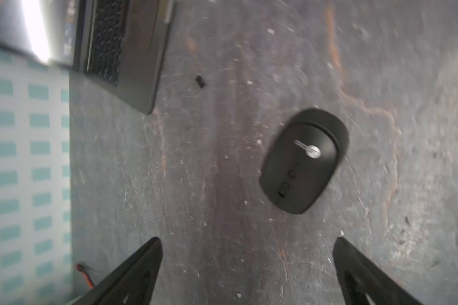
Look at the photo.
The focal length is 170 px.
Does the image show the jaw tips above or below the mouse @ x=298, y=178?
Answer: below
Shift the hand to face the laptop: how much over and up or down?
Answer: left by 26.3 cm and up by 11.7 cm
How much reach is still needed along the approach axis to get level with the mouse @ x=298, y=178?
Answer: 7.1 cm
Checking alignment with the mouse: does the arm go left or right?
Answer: right
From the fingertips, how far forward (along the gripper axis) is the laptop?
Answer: 30.5 cm
